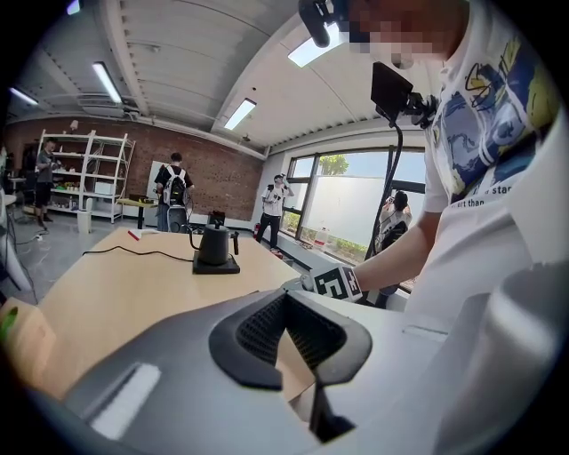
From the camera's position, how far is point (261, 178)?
430.9 cm

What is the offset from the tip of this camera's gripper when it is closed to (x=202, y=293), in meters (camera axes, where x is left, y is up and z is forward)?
(0.280, -0.172, 0.266)

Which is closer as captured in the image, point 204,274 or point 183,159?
point 204,274

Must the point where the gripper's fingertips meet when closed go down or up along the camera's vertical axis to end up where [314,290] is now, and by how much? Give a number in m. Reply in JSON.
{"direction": "down", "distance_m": 0.061}

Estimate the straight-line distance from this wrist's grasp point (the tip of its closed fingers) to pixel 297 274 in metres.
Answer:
0.63

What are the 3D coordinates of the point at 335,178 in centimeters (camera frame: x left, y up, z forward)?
(-107.5, 100.5, 264.4)

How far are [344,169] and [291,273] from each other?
8.493ft

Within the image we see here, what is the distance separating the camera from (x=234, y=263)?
586 millimetres

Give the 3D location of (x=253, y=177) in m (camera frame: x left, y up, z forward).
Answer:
(0.998, 1.578, 4.161)

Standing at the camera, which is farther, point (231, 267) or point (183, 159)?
point (183, 159)

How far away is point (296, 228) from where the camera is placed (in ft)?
11.14

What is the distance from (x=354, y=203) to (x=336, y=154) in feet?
3.95

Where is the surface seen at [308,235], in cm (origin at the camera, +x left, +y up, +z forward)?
(-54.5, -23.8, 307.7)

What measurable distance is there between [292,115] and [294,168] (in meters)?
1.55

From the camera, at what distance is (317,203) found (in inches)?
116.06

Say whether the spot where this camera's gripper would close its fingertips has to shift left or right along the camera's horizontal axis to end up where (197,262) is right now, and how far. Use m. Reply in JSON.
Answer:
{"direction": "left", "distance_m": 0.371}

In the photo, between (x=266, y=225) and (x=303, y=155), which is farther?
(x=303, y=155)

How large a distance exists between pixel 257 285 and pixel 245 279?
0.06 meters

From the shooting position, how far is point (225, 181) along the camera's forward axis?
3.69 meters

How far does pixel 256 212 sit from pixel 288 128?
2.67 m

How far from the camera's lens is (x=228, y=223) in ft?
13.24

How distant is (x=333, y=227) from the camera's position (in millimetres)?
2588

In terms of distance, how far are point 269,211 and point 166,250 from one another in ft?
7.47

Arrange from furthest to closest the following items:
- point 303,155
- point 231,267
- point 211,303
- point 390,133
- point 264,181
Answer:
point 264,181 > point 303,155 > point 390,133 > point 231,267 > point 211,303

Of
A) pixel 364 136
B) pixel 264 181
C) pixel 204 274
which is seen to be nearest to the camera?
pixel 204 274

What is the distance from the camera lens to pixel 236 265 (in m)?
0.58

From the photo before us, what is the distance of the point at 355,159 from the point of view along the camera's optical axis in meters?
2.33
